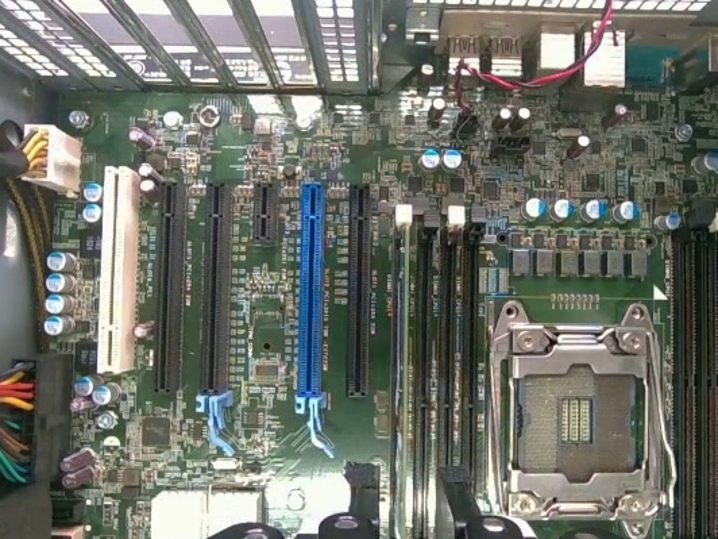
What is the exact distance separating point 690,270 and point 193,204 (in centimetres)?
22.3

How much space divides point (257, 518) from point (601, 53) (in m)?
0.24

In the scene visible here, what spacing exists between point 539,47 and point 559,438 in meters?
0.17

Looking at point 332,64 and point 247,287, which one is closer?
point 332,64

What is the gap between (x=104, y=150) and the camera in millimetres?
243

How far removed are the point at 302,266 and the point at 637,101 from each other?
0.17 m

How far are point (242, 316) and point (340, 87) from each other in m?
0.11

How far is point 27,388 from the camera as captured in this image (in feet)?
0.70

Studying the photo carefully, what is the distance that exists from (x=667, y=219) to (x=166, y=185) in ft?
0.71

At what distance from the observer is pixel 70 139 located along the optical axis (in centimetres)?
23.4

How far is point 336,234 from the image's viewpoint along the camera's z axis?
0.24m

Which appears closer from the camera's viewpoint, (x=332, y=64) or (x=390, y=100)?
(x=332, y=64)

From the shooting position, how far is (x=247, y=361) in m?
0.23

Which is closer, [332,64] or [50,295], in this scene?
[332,64]

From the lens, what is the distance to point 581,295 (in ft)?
0.76

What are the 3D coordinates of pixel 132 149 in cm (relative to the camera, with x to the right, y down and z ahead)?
(-10.1, -5.4, 24.2)

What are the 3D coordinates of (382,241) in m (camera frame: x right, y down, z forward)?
(0.011, -0.012, 0.237)

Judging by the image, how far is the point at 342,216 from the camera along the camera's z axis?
239 millimetres

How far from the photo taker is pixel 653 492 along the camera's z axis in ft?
0.73

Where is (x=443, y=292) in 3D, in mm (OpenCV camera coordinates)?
(37, 10, 233)

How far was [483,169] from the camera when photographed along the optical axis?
0.781ft
